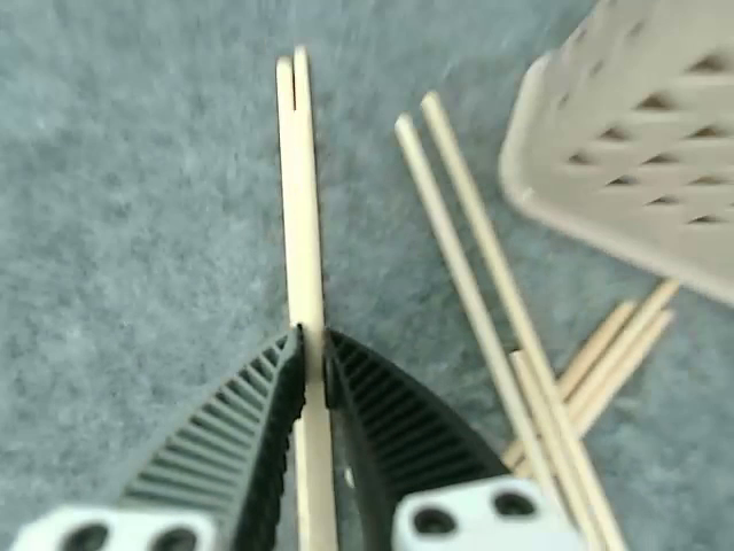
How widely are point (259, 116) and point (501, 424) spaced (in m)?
0.137

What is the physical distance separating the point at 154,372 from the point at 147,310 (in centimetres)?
1.9

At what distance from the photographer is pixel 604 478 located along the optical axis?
0.601 feet

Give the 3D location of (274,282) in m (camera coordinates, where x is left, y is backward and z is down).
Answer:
(0.031, -0.174, 0.002)

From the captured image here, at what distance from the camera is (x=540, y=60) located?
0.205 meters

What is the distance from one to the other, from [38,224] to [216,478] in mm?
119

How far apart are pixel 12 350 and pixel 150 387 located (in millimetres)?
41

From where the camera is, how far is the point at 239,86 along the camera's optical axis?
0.183 meters

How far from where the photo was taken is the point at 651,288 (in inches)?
7.91

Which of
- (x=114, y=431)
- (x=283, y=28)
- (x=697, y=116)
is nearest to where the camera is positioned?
(x=697, y=116)

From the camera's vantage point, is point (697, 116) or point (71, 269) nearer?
point (697, 116)

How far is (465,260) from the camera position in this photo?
189mm

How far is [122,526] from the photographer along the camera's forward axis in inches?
2.77

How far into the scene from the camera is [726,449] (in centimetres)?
19.4

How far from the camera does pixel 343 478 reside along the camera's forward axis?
159mm

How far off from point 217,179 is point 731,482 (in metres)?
0.217

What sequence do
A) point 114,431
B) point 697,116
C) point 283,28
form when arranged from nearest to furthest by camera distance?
point 697,116, point 114,431, point 283,28

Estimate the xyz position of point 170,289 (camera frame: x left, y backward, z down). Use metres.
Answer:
(0.063, -0.167, 0.004)

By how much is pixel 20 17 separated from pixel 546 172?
0.599ft

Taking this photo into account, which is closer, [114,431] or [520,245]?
[114,431]

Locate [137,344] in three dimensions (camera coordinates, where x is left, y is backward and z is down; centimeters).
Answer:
(7.2, -16.2, 2.1)

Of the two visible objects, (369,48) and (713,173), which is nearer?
(713,173)

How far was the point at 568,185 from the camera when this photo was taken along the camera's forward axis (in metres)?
0.171
